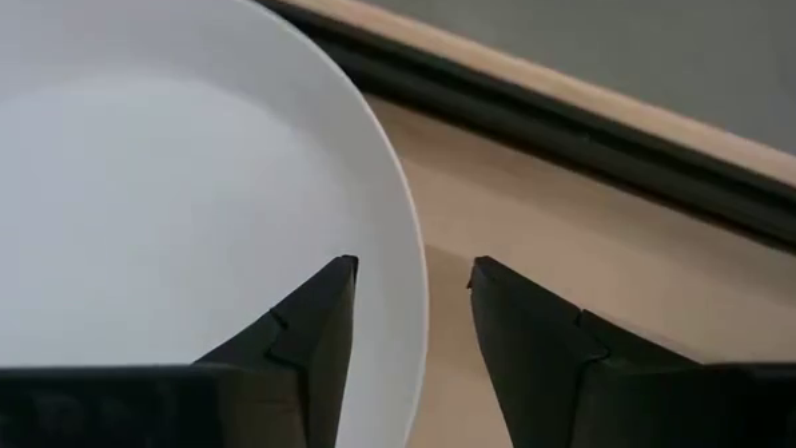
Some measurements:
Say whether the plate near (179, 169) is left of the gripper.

Yes.

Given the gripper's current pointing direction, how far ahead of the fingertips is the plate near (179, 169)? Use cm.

Something like 8.9 cm.

